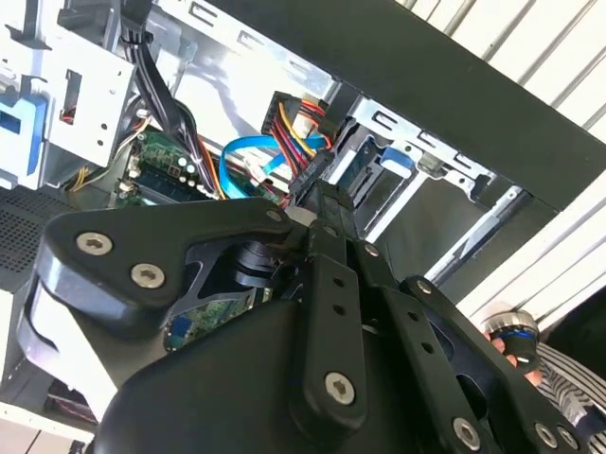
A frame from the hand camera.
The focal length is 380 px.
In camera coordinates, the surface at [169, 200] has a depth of 350mm.
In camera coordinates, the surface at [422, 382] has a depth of 76mm.
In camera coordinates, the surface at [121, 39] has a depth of 193mm.
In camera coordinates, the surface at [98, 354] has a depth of 66mm.
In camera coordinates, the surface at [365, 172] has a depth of 208mm.
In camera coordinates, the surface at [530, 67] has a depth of 319mm.
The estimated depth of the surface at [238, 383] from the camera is 66mm.
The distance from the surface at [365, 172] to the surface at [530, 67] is 223mm.
